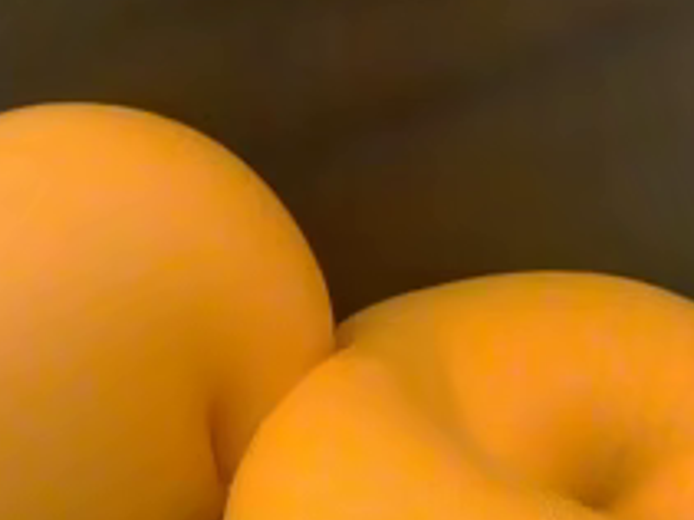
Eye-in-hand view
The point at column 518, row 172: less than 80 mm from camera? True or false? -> false
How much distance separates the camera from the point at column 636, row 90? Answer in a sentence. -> Its depth is about 112 mm.
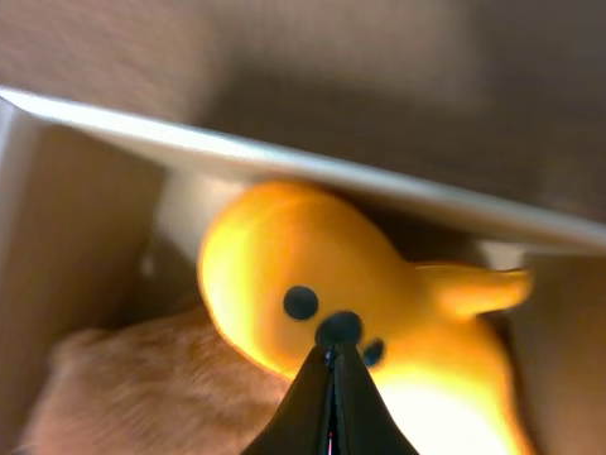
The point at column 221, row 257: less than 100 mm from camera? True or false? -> false
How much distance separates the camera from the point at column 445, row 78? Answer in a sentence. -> Its depth is about 204 mm.
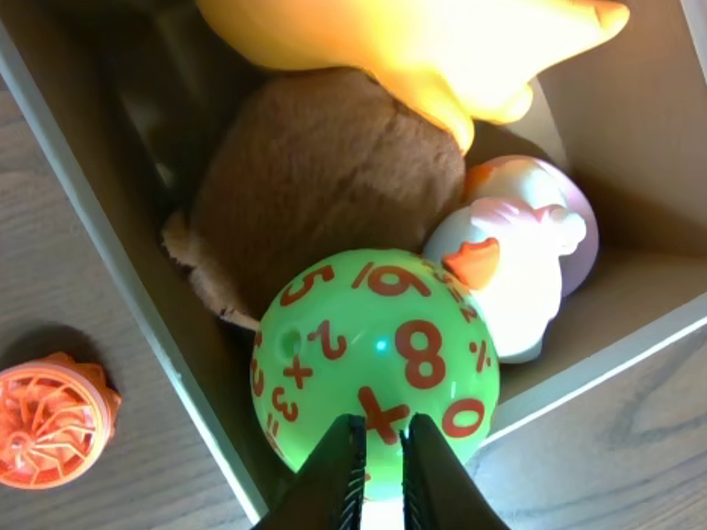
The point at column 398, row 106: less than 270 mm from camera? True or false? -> true
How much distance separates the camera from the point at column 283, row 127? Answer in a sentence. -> Its depth is about 149 mm.
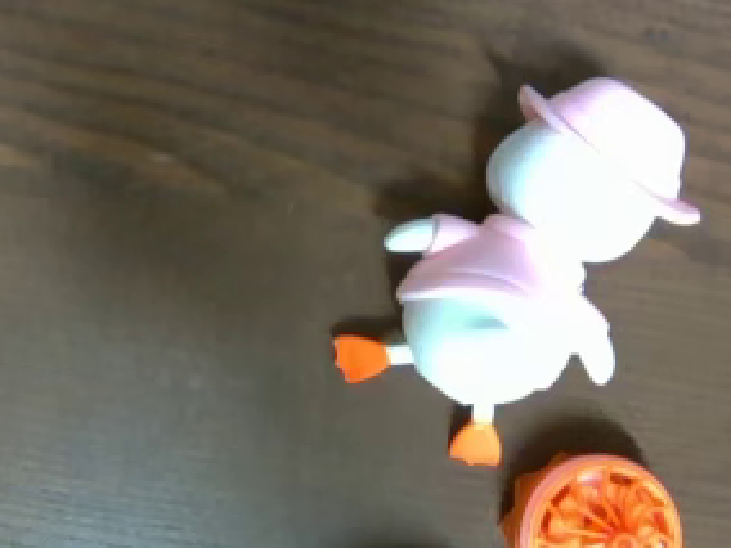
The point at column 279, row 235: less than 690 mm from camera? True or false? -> true
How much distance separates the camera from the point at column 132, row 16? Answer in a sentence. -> Its depth is about 281 mm.
